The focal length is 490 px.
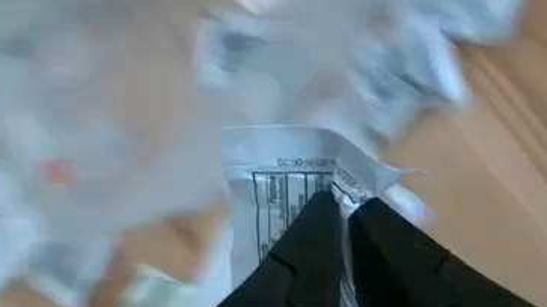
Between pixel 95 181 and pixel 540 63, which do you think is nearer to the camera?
pixel 540 63

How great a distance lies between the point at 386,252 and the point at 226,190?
0.179 metres

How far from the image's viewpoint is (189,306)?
0.254 metres

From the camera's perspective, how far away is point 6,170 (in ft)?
1.038

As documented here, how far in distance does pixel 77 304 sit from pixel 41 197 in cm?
6.7

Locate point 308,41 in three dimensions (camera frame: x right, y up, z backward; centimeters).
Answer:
(1.7, 5.5, -23.6)

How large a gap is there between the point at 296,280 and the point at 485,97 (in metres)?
0.165

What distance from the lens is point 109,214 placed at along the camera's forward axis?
0.919 ft

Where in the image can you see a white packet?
(282,185)

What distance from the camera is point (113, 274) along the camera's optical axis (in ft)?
0.905

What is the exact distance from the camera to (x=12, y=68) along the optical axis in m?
0.319

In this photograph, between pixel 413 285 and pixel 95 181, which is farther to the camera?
pixel 95 181

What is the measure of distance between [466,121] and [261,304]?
0.168 metres

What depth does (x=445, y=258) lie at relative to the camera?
2.88 inches

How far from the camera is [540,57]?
19.2 centimetres

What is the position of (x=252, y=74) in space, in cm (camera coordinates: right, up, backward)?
(-1.0, 4.0, -24.8)

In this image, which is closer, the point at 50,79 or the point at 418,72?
the point at 418,72

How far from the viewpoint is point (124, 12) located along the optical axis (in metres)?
0.287
